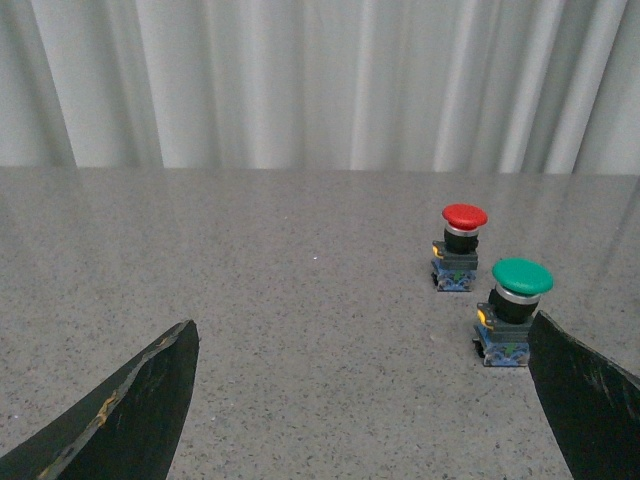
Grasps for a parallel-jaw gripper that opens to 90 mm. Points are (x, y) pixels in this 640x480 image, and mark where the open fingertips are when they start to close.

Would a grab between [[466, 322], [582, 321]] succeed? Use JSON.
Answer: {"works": true}

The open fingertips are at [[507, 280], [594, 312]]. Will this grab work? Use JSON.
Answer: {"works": false, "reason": "slips"}

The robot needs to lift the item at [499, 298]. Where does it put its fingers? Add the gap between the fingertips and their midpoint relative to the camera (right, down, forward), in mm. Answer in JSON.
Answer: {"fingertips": [[468, 294], [559, 322]], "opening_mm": 61, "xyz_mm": [137, 44, 282]}

